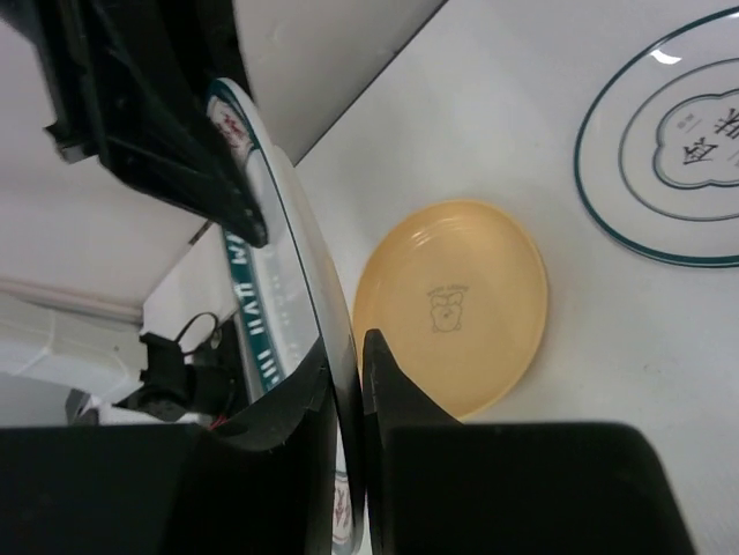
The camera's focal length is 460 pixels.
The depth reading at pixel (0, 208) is 24.7 inches.
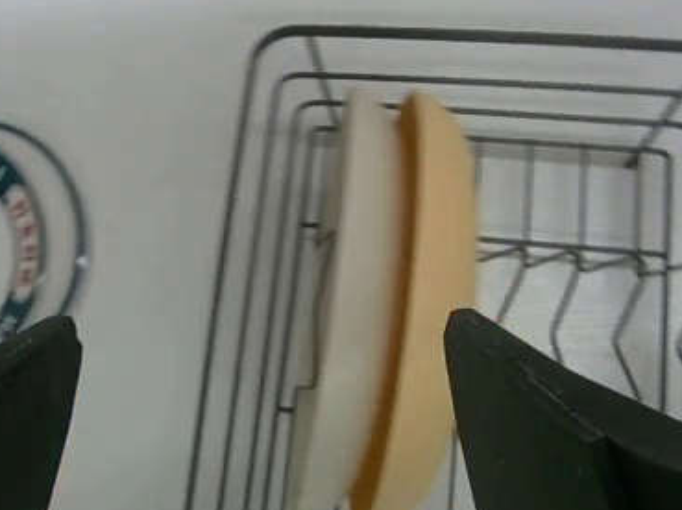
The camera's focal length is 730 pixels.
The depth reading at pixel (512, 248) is 17.4 inches.
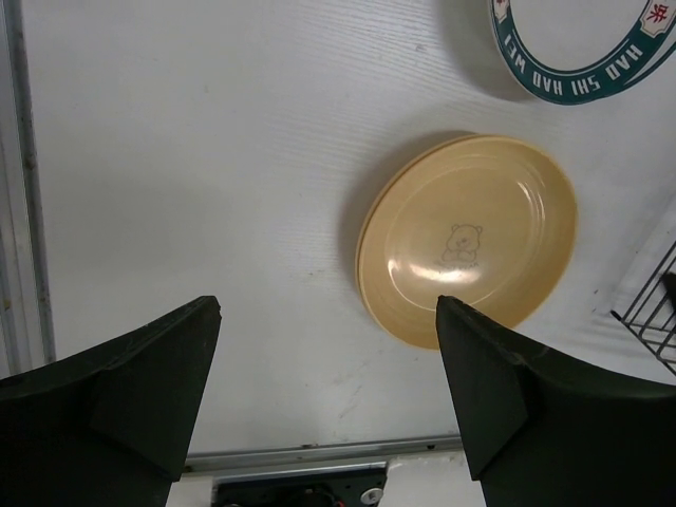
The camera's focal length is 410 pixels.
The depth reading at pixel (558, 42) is 12.3 inches.
